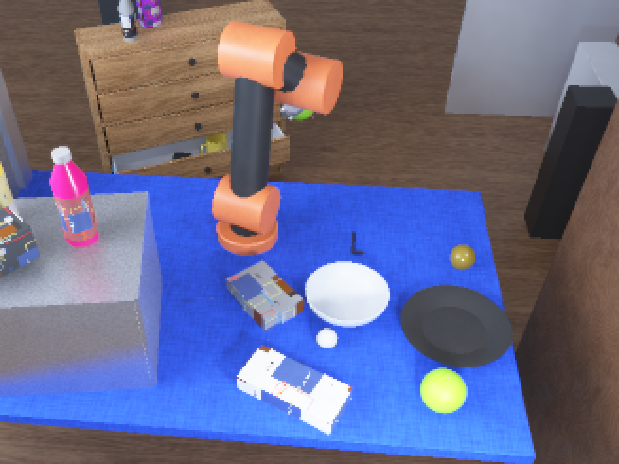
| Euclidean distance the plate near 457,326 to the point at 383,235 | 0.3 meters. |
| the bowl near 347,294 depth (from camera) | 1.4 meters. |
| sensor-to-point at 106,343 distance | 1.1 meters. |
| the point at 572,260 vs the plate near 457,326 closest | The plate near 457,326. |
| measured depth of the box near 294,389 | 1.2 meters. |
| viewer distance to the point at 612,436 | 1.4 meters. |
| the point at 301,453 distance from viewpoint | 1.9 meters. |
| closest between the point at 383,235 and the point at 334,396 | The point at 334,396. |
